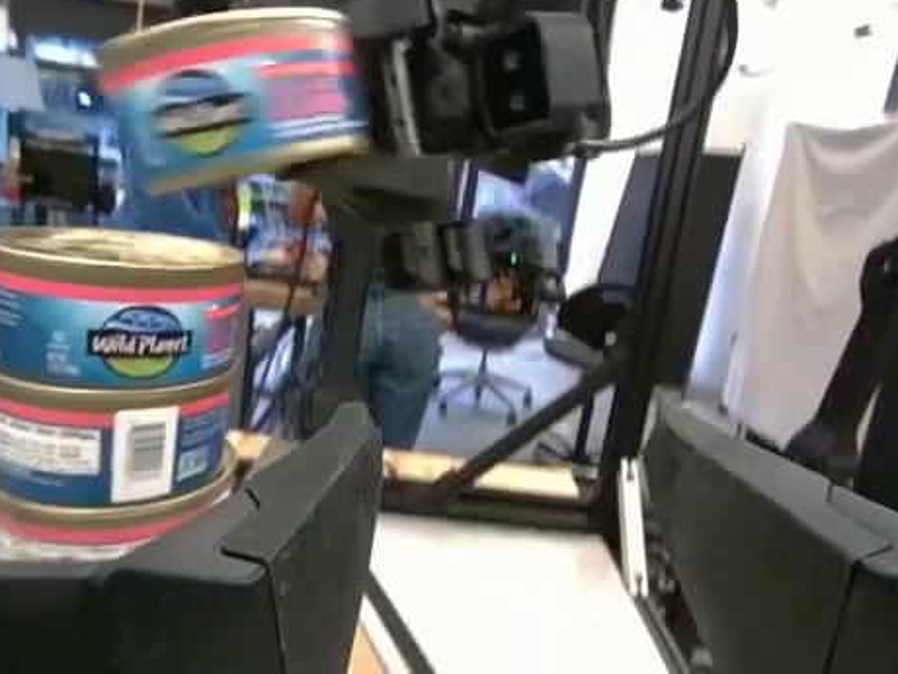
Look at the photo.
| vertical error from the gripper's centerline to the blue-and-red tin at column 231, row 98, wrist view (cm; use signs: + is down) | -5.6 |
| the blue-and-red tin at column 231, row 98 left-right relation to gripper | left |
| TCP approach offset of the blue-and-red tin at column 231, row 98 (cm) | 15.1 |
